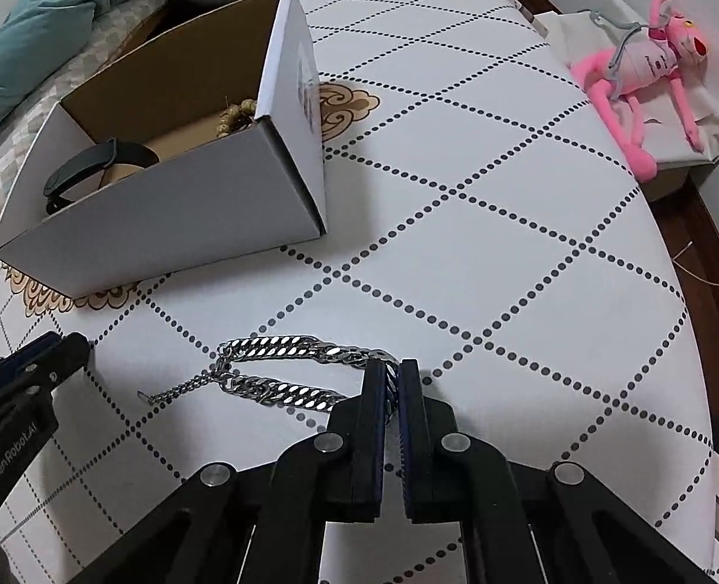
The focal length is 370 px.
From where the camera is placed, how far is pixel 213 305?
0.159 metres

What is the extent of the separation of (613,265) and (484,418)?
86 millimetres

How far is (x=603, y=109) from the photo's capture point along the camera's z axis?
1.367 feet

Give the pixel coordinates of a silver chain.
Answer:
(285, 367)

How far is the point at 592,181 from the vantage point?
144 mm

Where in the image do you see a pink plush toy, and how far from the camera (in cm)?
(649, 69), 38.9 cm

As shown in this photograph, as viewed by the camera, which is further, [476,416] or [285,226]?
[285,226]

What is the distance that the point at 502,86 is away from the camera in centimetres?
17.6

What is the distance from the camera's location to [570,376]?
120 mm

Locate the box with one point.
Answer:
[167,204]

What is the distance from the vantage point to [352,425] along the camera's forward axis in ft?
0.270

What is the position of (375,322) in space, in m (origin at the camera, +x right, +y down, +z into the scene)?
(0.006, 0.012, 0.143)

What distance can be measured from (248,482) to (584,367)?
4.80 inches

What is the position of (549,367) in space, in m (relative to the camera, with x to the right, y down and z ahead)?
(0.071, 0.029, 0.123)

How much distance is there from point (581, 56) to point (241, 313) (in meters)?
0.744

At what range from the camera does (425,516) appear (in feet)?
0.202

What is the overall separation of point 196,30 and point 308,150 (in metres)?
0.116

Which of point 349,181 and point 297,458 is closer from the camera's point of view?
point 297,458

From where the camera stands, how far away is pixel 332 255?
15.7 centimetres

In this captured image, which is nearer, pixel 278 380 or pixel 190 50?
pixel 278 380
